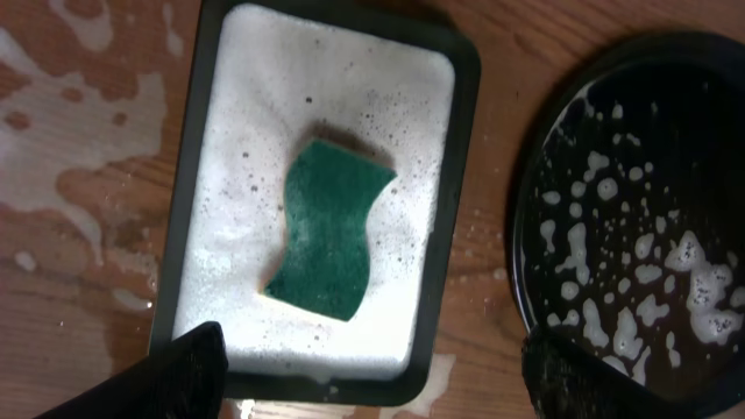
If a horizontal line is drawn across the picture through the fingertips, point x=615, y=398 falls below it.
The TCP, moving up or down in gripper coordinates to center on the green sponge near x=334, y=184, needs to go 26 millimetres down.
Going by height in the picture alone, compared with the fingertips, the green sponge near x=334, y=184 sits higher.
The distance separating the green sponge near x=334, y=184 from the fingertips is 174 millimetres.
